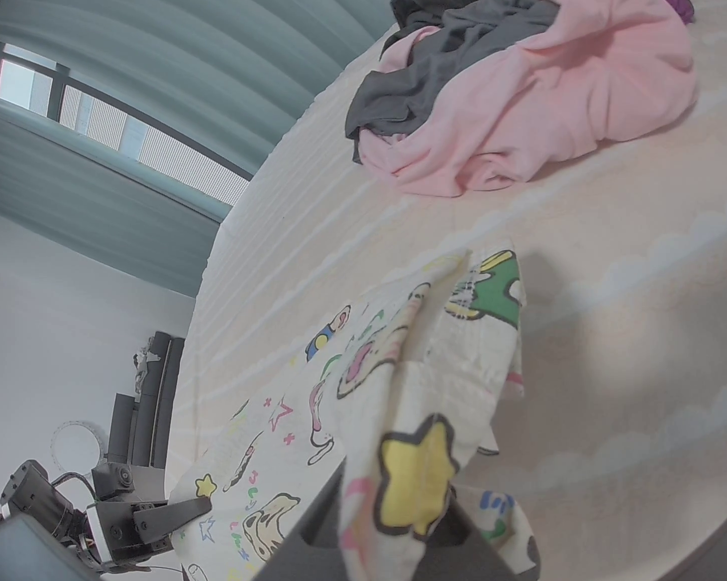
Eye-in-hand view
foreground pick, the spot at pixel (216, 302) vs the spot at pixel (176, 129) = spot at pixel (216, 302)
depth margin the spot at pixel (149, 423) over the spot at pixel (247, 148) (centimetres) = 23
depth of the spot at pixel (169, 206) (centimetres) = 159
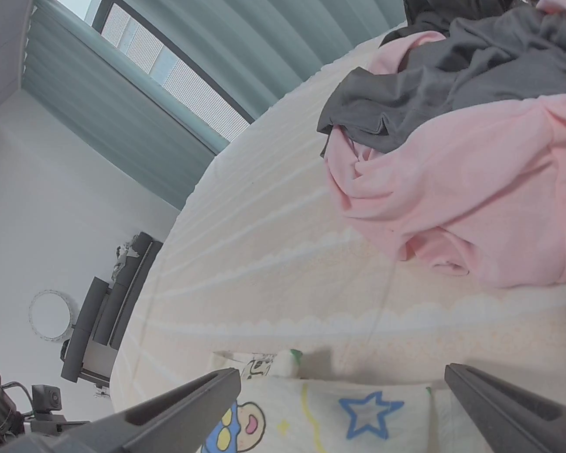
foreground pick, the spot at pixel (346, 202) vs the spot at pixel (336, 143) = spot at pixel (346, 202)
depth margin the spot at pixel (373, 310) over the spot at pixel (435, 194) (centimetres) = 3
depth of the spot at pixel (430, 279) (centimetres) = 11
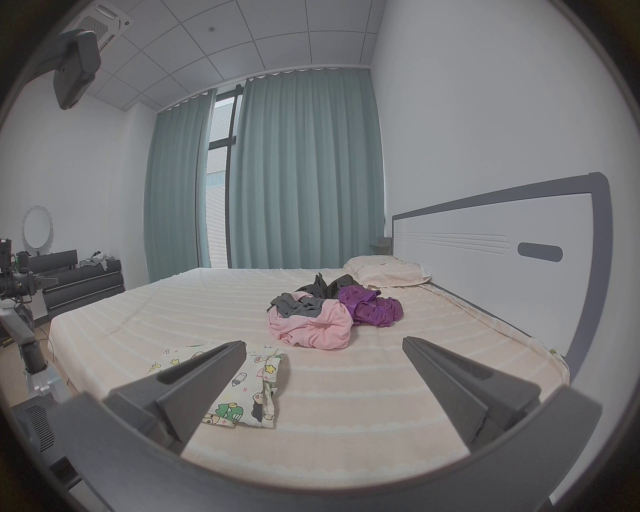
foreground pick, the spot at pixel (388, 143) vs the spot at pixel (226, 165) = spot at pixel (388, 143)
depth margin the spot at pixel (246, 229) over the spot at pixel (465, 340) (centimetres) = 145
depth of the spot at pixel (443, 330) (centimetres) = 46
